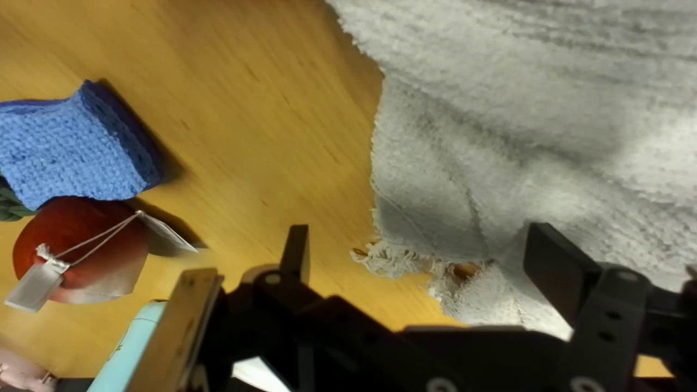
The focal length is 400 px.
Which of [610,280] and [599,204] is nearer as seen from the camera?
[610,280]

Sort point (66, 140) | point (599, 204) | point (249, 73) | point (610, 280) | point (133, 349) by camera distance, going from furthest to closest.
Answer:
1. point (133, 349)
2. point (66, 140)
3. point (249, 73)
4. point (599, 204)
5. point (610, 280)

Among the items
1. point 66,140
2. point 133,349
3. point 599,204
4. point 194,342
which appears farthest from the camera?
point 133,349

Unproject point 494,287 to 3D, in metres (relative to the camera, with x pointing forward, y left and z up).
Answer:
(0.211, -0.077, -0.048)

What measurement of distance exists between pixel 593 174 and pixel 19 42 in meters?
0.280

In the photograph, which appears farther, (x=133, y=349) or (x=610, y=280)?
(x=133, y=349)

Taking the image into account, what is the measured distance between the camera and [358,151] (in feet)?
0.682

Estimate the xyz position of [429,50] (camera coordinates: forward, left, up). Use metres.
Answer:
(0.129, -0.026, 0.047)

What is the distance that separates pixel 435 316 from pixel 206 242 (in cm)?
18.7

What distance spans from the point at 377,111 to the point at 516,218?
77mm

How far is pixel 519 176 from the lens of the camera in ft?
0.526

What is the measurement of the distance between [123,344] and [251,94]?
1.035ft

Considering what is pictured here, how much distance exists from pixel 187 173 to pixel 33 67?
9.8cm

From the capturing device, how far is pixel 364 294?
1.019 feet

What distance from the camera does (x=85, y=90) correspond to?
206 millimetres

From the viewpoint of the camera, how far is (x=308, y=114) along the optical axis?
0.198 metres

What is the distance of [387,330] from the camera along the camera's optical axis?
8.5 cm

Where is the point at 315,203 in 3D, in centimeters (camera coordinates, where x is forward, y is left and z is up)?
(24.7, 2.1, -0.5)

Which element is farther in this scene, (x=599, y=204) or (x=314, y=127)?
(x=314, y=127)

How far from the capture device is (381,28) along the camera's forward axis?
129 mm

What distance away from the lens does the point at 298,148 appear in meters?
0.217

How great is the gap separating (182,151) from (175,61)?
6.3cm

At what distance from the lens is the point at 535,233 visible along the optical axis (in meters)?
0.155
